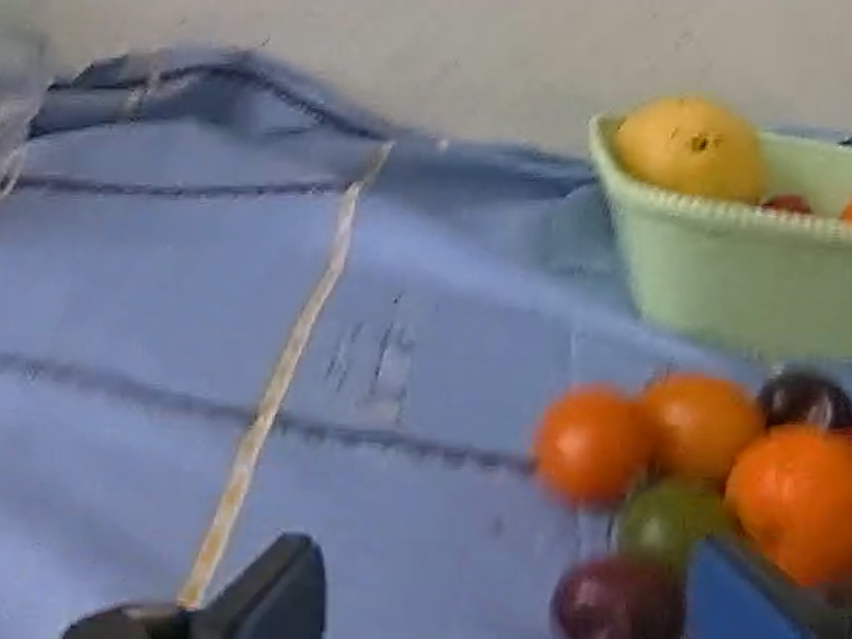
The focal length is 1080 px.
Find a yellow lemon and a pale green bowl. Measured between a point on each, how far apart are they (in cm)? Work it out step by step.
Yellow lemon: pixel (692, 148), depth ≈ 42.8 cm
Pale green bowl: pixel (829, 292), depth ≈ 34.5 cm
Difference across the image ≈ 6.8 cm
Depth difference = 42.8 - 34.5 = 8.3 cm
Distance = √(difference across the image² + depth difference²) = √(6.8² + 8.3²) = 10.7 cm
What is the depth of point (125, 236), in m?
0.379
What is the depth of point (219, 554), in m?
0.225
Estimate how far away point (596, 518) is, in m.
0.260
